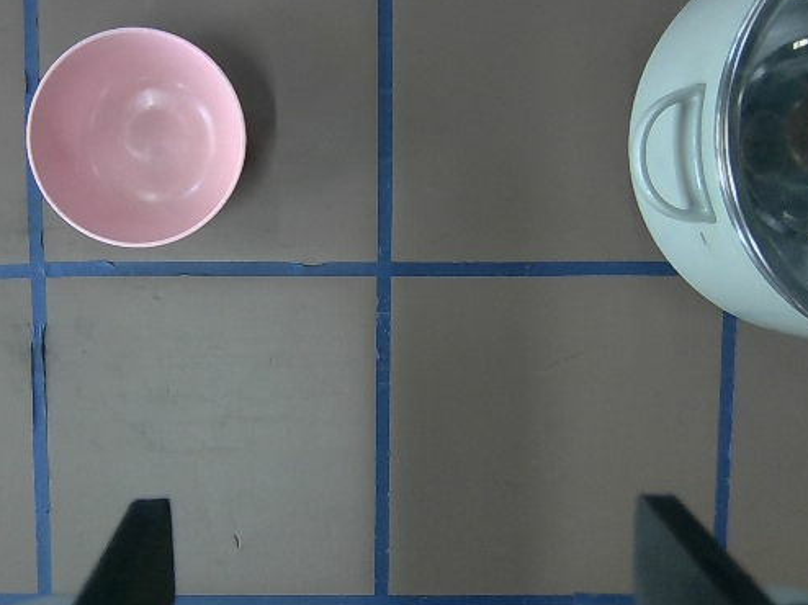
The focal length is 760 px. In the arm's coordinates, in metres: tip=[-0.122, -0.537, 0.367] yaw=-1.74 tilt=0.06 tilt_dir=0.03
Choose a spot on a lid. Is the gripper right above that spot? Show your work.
Lid: pixel (787, 121)
Where the gripper would land: (364, 299)
Gap right in the image ≈ 0.266 m
Gap up in the image ≈ 0.116 m
Image right, in the arm's axes = (cos(yaw), sin(yaw)) = (cos(-1.74), sin(-1.74)) = (-0.168, -0.986)
Image up, in the arm's axes = (-sin(yaw), cos(yaw)) = (0.986, -0.168)
Move = gap right × image right + gap up × image up = 0.266 × (-0.168, -0.986) + 0.116 × (0.986, -0.168) = (0.070, -0.282) m
Target = tip + move = (-0.122, -0.537) + (0.070, -0.282) = (-0.052, -0.819) m
Distance to move = √(0.070² + (-0.282)²) = 0.291 m
Lined up (within 0.02 m)? 0.291 ≥ 0.02, so no
